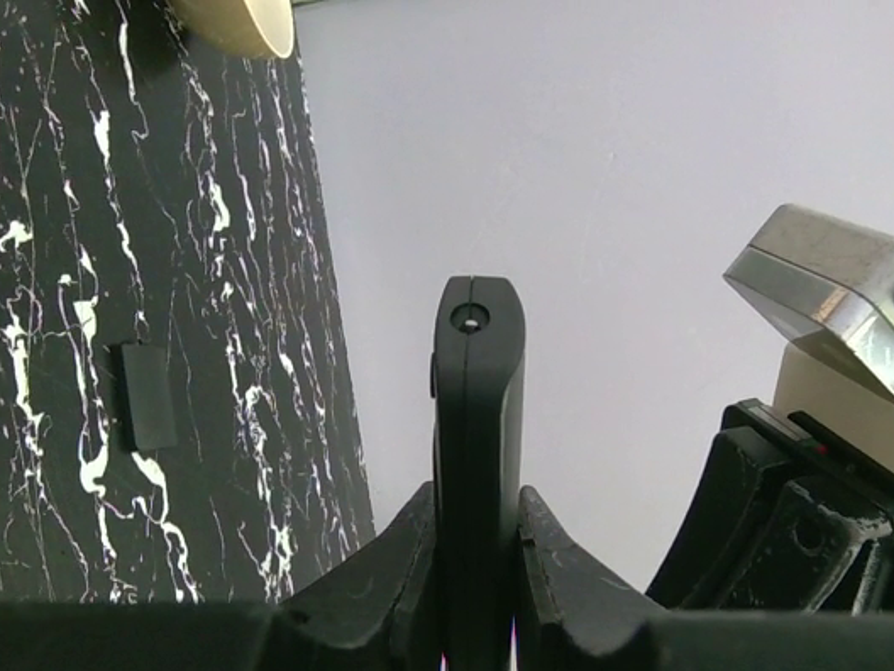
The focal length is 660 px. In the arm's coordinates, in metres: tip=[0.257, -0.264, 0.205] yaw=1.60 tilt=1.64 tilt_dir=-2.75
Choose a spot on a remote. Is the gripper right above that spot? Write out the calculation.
Remote: pixel (480, 407)
Spot straight below the gripper: left of the picture
Offset right in the picture ≈ -0.044 m (as if seen from straight overhead; perspective puts the point's pixel right of the landing spot)
Offset up in the picture ≈ -0.043 m
Picture right, in the arm's axes = (cos(yaw), sin(yaw)) = (cos(1.60), sin(1.60)) = (-0.029, 1.000)
Picture up, in the arm's axes = (-sin(yaw), cos(yaw)) = (-1.000, -0.029)
Move = offset right × picture right + offset up × picture up = -0.044 × (-0.029, 1.000) + (-0.043) × (-1.000, -0.029) = (0.044, -0.043) m
Target = tip + move = (0.257, -0.264) + (0.044, -0.043) = (0.301, -0.307) m
Length of the move = √(0.044² + (-0.043)²) = 0.062 m
Lined up (within 0.02 m)? 0.062 ≥ 0.02, so no
